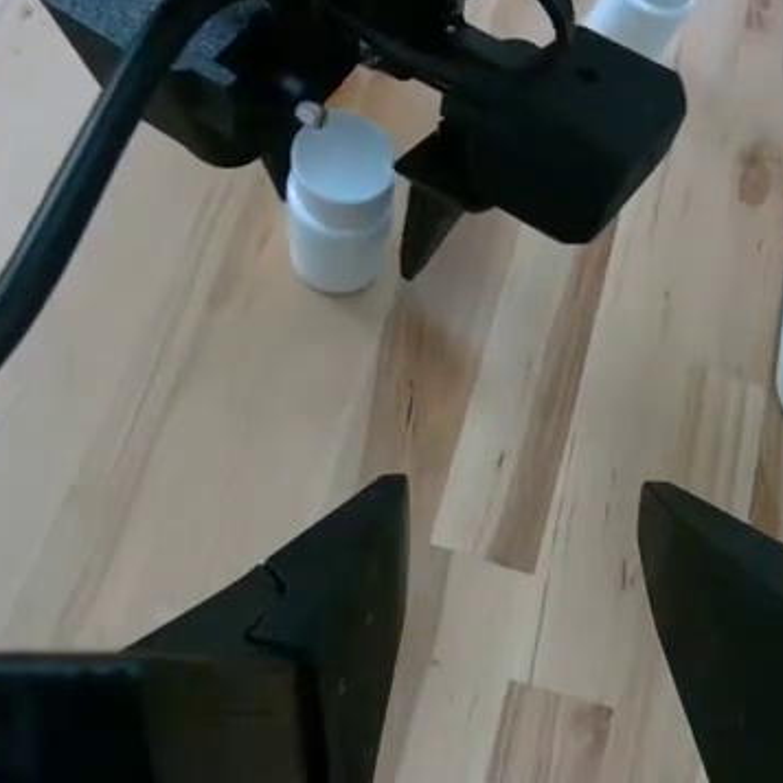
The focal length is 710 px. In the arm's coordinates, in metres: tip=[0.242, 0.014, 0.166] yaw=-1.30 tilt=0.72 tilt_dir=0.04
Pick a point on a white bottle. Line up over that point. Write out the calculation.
White bottle: pixel (341, 183)
Where the gripper would land: (407, 599)
Offset right in the image ≈ -0.035 m
Offset up in the image ≈ 0.128 m
Image right, in the arm's axes = (cos(yaw), sin(yaw)) = (cos(-1.30), sin(-1.30)) = (0.267, -0.964)
Image up, in the arm's axes = (-sin(yaw), cos(yaw)) = (0.964, 0.267)
Move = offset right * image right + offset up * image up = -0.035 * (0.267, -0.964) + 0.128 * (0.964, 0.267) = (0.114, 0.068) m
Goal = tip + move = (0.242, 0.014) + (0.114, 0.068) = (0.356, 0.082) m
Distance to move = sqrt(0.114^2 + 0.068^2) = 0.133 m
Lined up before moving (within 0.02 m)? 0.133 >= 0.02, so no
